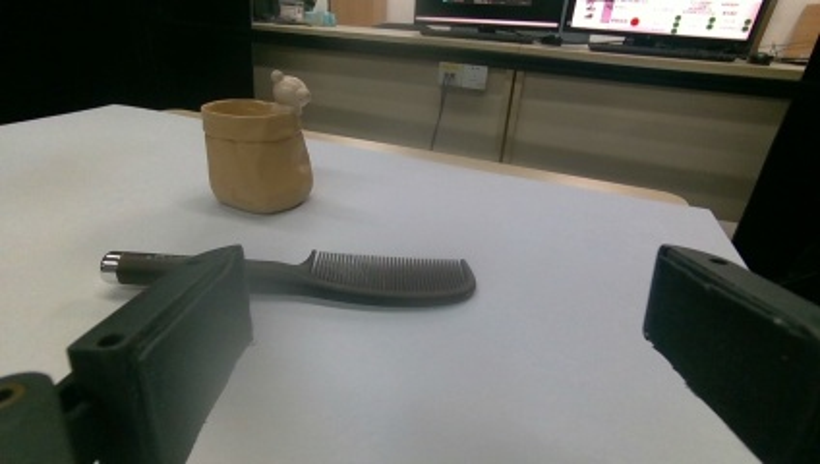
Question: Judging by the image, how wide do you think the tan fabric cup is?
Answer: 78 millimeters

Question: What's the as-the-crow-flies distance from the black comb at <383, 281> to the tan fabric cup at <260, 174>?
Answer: 138 millimeters

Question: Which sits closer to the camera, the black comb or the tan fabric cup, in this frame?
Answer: The black comb

